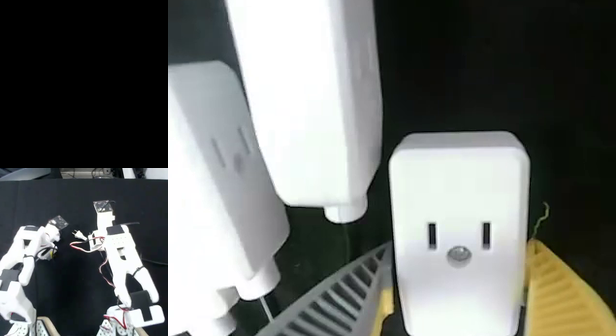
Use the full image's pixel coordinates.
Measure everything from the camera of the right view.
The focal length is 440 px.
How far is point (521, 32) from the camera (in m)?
0.114
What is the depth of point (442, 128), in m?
0.126
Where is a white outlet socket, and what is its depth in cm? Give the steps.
Position in the image: (458, 213)
Edges: (395, 258), (525, 258)
Size in the image = 525 - 395 = 130 px
True size ≈ 3.2 cm
Depth = focal length * true size / size in the image = 440 * 3.2 / 130 = 10.8 cm
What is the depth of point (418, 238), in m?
0.108
